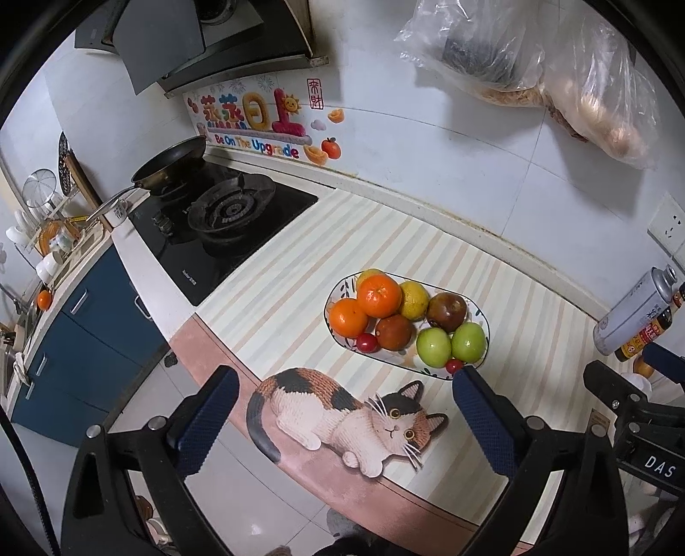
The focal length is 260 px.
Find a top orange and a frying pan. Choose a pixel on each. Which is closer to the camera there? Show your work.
Top orange: pixel (379, 294), depth ≈ 36.5 cm
Frying pan: pixel (162, 170), depth ≈ 61.4 cm
Compare the depths: 36.5 < 61.4
Closer: top orange
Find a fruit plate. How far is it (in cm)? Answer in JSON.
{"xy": [405, 358], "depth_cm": 39.2}
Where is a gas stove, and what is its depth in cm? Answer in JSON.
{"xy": [205, 223], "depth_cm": 60.2}
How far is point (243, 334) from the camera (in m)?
0.449
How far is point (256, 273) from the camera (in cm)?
52.8
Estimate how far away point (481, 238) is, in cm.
50.3
